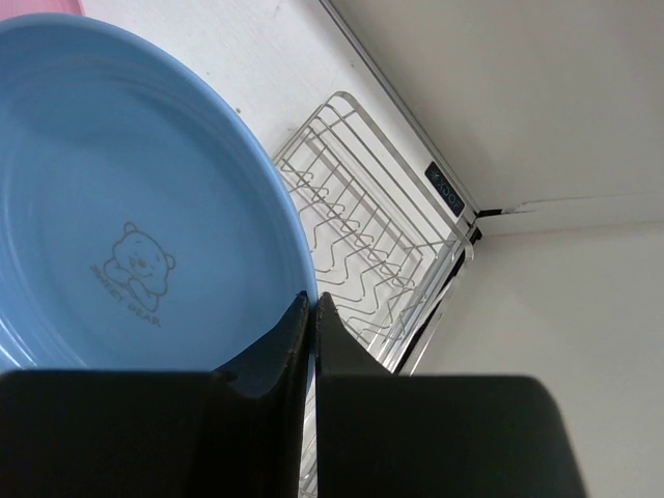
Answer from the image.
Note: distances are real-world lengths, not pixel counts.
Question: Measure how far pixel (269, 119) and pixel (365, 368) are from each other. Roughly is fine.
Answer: 20 inches

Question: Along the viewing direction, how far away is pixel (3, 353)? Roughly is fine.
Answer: 8 inches

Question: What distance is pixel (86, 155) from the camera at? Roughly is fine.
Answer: 7 inches

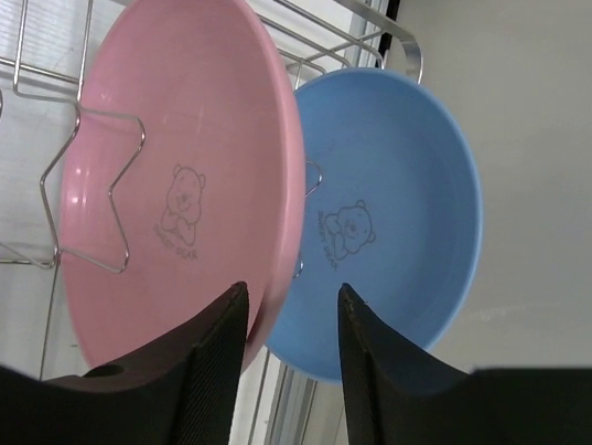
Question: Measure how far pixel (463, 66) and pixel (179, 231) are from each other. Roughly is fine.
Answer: 13 inches

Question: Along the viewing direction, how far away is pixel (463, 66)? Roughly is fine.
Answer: 16 inches

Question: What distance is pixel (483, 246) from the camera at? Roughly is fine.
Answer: 15 inches

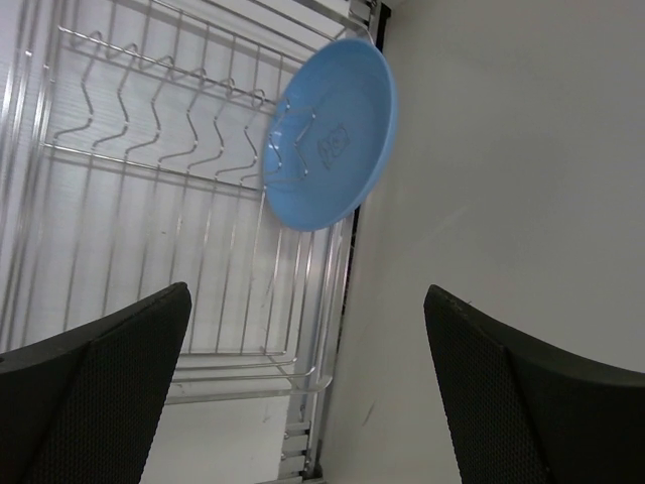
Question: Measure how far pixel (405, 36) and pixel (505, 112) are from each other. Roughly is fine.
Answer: 10 inches

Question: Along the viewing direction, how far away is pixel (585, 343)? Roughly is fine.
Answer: 13 inches

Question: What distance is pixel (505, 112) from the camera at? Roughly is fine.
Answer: 17 inches

